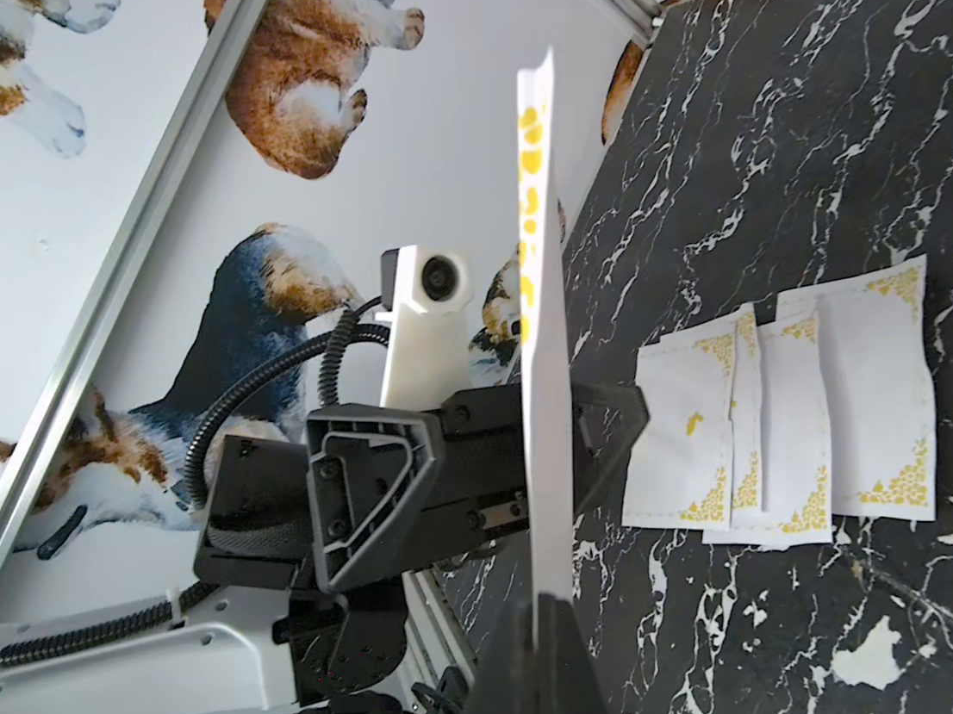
the stationery paper located at (872, 353) horizontal side vs hand:
right
the stationery paper located at (872, 353) approach depth from the fingertips (centimeters):
23.9
